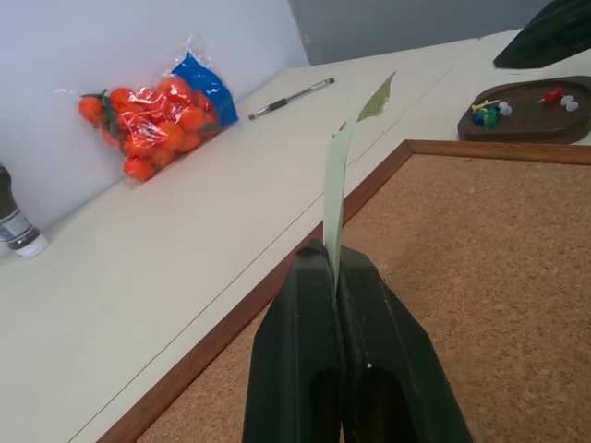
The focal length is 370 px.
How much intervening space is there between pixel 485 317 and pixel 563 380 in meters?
0.036

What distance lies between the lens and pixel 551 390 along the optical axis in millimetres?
126

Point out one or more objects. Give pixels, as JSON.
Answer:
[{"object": "green note", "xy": [336, 181]}]

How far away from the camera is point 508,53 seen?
25.1cm

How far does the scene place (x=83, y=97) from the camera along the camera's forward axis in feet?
1.656

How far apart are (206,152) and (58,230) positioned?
0.754 ft

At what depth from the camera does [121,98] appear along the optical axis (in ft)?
1.642

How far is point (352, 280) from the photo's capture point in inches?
2.93

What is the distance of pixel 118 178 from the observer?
569 millimetres

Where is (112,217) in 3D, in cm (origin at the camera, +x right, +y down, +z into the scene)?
(-23.4, -1.0, 46.3)

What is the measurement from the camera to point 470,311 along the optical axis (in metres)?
0.162

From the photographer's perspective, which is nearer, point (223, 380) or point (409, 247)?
point (223, 380)

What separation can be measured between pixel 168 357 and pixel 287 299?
185 mm

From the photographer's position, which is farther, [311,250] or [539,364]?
[539,364]

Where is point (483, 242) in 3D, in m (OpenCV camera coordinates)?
(0.099, 0.009, 0.190)

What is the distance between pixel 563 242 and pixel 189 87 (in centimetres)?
52.9

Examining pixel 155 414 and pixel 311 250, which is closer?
pixel 311 250

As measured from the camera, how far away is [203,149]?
0.541m
